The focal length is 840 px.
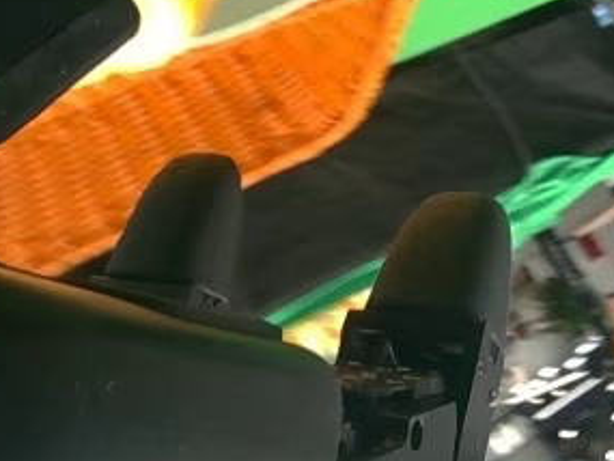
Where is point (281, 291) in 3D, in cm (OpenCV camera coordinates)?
(-2.8, 6.9, 97.2)

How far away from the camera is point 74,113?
0.478 m

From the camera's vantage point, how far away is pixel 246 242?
3.225 feet

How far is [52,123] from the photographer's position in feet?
1.555

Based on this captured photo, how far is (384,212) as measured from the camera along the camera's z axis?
1.025m

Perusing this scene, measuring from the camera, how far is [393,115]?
42.11 inches

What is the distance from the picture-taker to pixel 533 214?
120.8 centimetres

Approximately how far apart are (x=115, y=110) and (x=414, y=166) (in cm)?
61.7

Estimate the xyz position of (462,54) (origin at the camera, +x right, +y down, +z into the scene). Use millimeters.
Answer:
(212, -240, 1119)

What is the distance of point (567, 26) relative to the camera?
1161mm

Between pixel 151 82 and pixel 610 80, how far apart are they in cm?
84.4

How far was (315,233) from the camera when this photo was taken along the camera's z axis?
3.282 ft

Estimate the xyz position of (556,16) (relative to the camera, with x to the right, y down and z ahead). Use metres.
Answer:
(0.360, -0.309, 1.163)

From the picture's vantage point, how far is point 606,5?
1.180 meters
